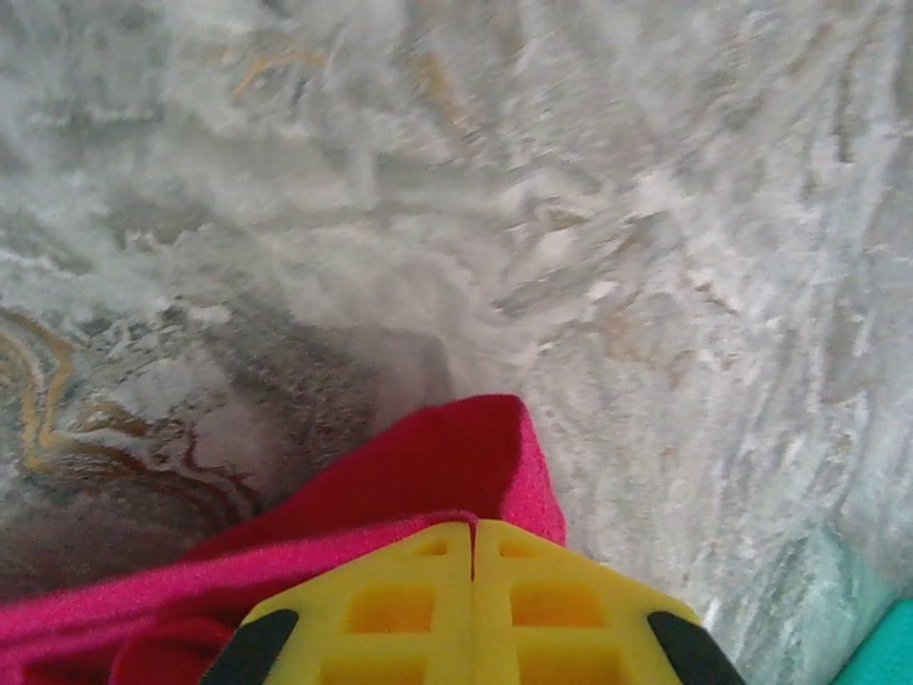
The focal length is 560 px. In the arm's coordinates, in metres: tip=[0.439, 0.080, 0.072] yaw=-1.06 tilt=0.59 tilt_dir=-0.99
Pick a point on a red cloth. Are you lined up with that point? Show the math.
Red cloth: pixel (464, 460)
Spot straight below the gripper: (342, 410)
Error right in the picture ≈ 0.021 m
Error up in the picture ≈ -0.010 m
Picture right, in the arm's axes = (cos(yaw), sin(yaw)) = (cos(-1.06), sin(-1.06)) = (0.489, -0.872)
Picture up, in the arm's axes = (-sin(yaw), cos(yaw)) = (0.872, 0.489)
Move = error right × picture right + error up × picture up = 0.021 × (0.489, -0.872) + (-0.010) × (0.872, 0.489) = (0.002, -0.023) m
Goal = tip + move = (0.439, 0.080) + (0.002, -0.023) = (0.441, 0.057) m
Length of the move = √(0.002² + (-0.023)²) = 0.023 m
Lined up (within 0.02 m)? 0.023 ≥ 0.02, so no
